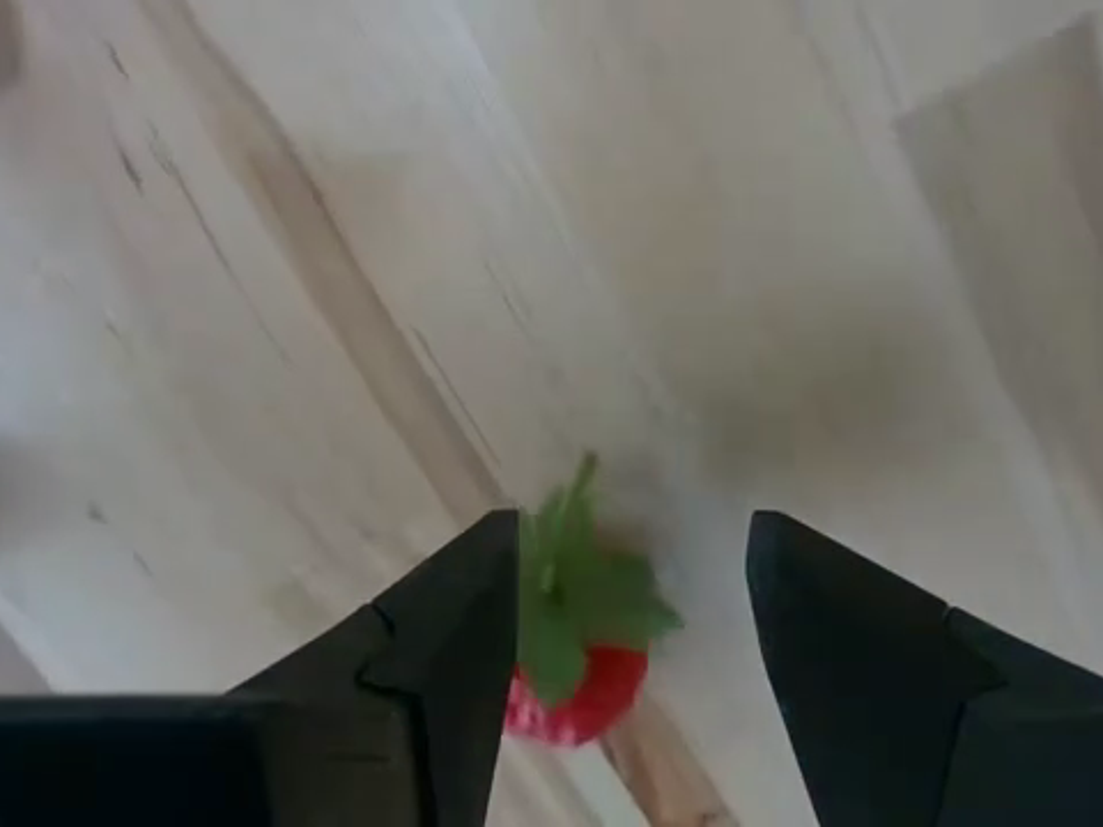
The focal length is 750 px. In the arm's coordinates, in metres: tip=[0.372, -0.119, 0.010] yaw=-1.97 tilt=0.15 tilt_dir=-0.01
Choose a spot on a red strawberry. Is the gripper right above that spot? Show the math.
Red strawberry: pixel (566, 724)
Where the gripper would land: (644, 500)
Error right in the image: about -0.013 m
Error up in the image: about -0.036 m
Image right, in the arm's axes = (cos(yaw), sin(yaw)) = (cos(-1.97), sin(-1.97)) = (-0.389, -0.921)
Image up, in the arm's axes = (-sin(yaw), cos(yaw)) = (0.921, -0.389)
Move = error right * image right + error up * image up = -0.013 * (-0.389, -0.921) + (-0.036) * (0.921, -0.389) = (-0.028, 0.026) m
Target = tip + move = (0.372, -0.119) + (-0.028, 0.026) = (0.344, -0.093) m
Length of the move = sqrt((-0.028)^2 + 0.026^2) = 0.038 m
Lined up (within 0.02 m)? 0.038 >= 0.02, so no
